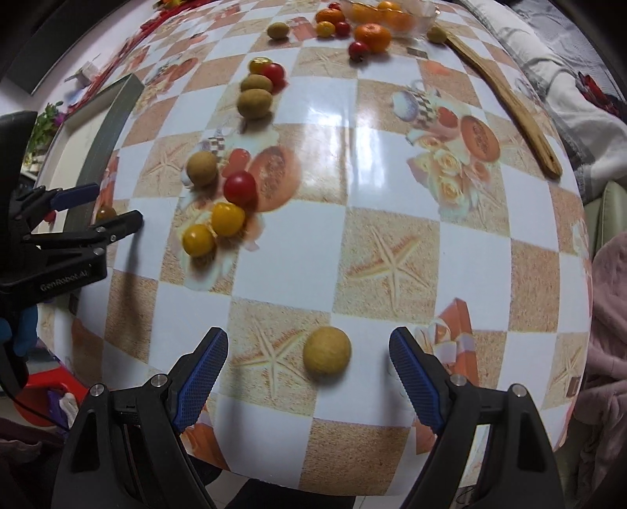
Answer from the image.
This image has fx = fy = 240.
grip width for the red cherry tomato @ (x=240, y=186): 2.2 cm
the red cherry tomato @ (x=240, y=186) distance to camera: 13.9 cm
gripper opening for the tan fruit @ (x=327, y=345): 2.5 cm
